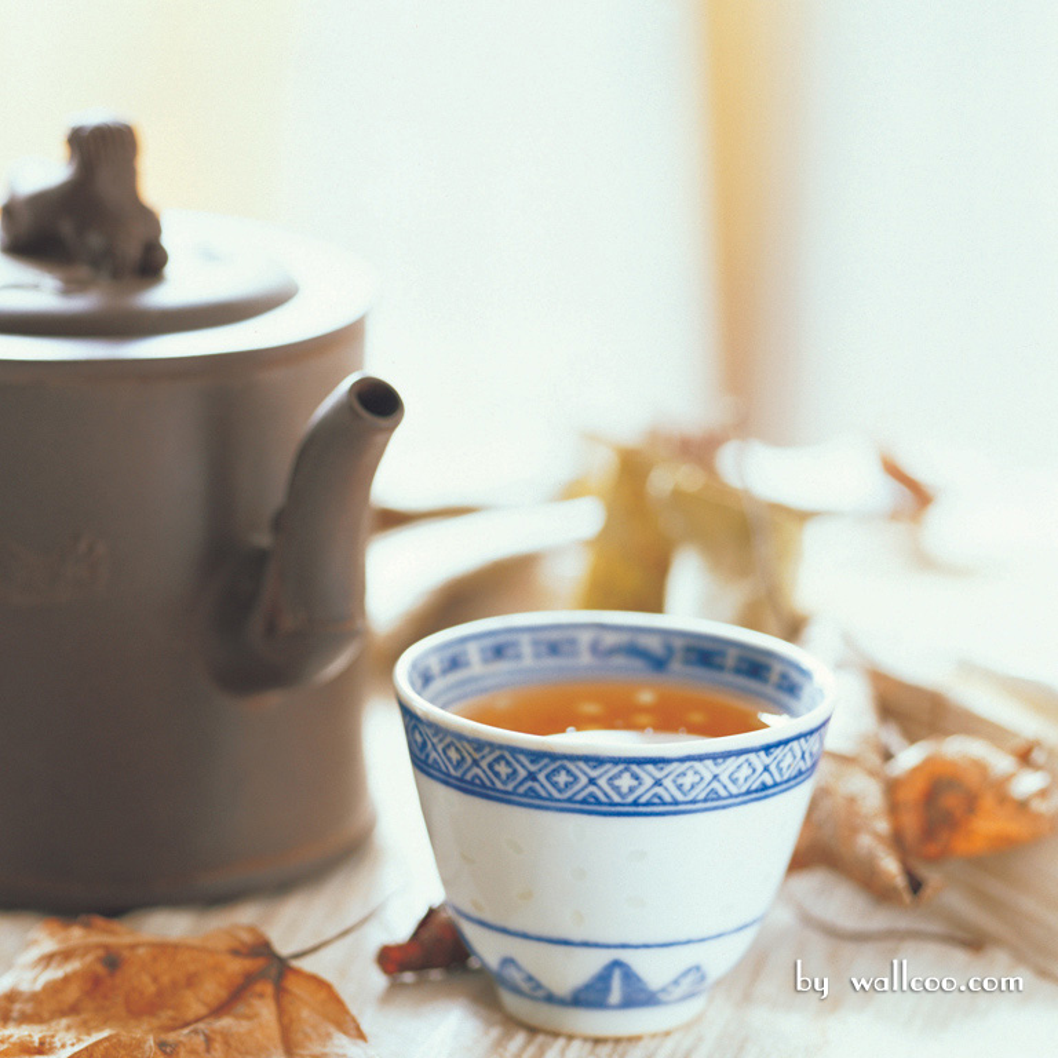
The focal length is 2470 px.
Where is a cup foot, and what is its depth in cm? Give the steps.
Position in the image: (601, 1015)
Opposite edges: (506, 1011), (699, 1013)
Apparent size = sqrt((699 - 506)**2 + (1013 - 1011)**2) = 193 px
Physical size ~ 3.1 cm
Depth = focal length * physical size / apparent size = 2470 * 3.1 / 193 = 39.7 cm
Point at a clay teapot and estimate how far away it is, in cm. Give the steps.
Position in the image: (91, 543)
Opposite edges: (73, 131), (108, 904)
Apparent size = sqrt((108 - 73)**2 + (904 - 131)**2) = 774 px
Physical size ~ 13.7 cm
Depth = focal length * physical size / apparent size = 2470 * 13.7 / 774 = 43.7 cm
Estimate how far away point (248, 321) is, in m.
0.440
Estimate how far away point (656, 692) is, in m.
0.425
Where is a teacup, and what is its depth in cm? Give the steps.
Position in the image: (609, 814)
Opposite edges: (605, 1035), (613, 615)
Apparent size = sqrt((613 - 605)**2 + (1035 - 615)**2) = 420 px
Physical size ~ 6.6 cm
Depth = focal length * physical size / apparent size = 2470 * 6.6 / 420 = 38.8 cm
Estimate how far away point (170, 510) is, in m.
0.432
